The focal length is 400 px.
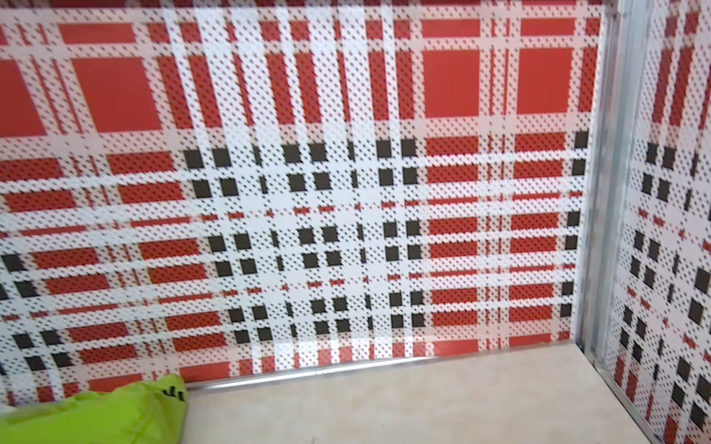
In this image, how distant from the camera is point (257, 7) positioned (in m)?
0.472

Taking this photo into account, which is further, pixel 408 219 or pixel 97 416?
pixel 408 219

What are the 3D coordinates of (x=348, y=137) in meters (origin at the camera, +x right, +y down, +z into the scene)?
(-0.003, -0.094, 0.512)

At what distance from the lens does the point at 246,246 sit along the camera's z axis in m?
0.569

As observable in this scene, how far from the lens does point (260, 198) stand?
1.792ft

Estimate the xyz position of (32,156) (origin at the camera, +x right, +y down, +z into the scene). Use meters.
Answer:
(-0.340, -0.063, 0.542)

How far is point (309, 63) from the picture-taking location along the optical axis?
0.487 m

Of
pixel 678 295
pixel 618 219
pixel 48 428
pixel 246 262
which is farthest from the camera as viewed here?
pixel 246 262

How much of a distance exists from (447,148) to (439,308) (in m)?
0.216

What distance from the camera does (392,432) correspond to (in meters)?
0.439

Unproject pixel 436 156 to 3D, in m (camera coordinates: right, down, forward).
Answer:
(0.105, -0.078, 0.509)

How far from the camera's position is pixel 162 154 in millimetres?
534

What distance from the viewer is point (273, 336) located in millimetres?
613

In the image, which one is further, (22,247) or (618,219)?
(22,247)

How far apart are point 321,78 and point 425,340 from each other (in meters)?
0.360

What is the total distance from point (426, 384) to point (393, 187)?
242 millimetres

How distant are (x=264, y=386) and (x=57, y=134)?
1.148 ft

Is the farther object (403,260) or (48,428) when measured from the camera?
(403,260)

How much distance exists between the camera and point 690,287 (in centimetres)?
35.0

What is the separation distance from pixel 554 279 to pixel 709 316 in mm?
221

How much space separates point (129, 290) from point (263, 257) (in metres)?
0.172

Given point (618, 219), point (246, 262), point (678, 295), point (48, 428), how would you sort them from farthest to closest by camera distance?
point (246, 262) > point (618, 219) > point (48, 428) > point (678, 295)

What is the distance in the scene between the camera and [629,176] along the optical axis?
45.2 centimetres
